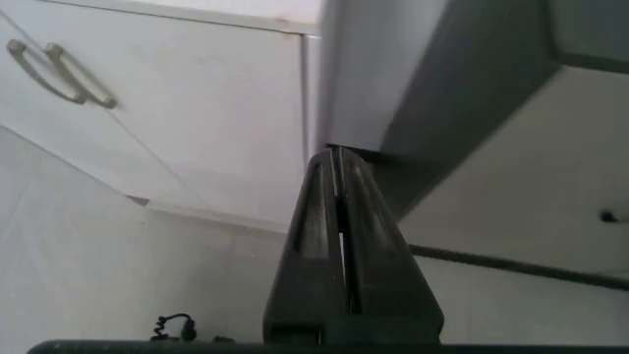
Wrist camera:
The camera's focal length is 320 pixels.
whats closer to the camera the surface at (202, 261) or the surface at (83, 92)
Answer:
The surface at (83, 92) sits closer.
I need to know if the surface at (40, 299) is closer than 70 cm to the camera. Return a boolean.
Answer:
false
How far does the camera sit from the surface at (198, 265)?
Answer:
The depth is 107.2 cm.
